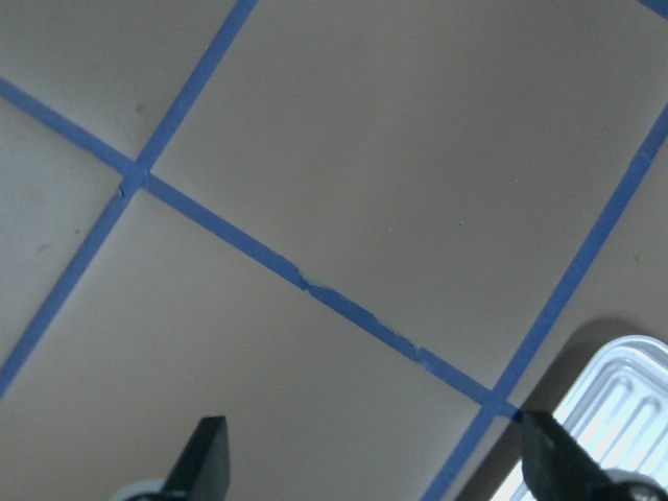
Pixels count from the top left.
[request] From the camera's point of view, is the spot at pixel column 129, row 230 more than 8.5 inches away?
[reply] yep
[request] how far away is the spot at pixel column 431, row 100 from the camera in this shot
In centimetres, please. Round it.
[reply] Its depth is about 27 centimetres.
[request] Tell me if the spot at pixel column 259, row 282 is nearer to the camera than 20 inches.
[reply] yep
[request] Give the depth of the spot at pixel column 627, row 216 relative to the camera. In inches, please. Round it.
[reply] Looks like 11 inches.
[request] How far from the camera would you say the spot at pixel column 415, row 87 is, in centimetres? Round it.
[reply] That's 27 centimetres.
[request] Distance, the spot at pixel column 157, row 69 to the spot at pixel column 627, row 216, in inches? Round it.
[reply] Somewhere around 11 inches.
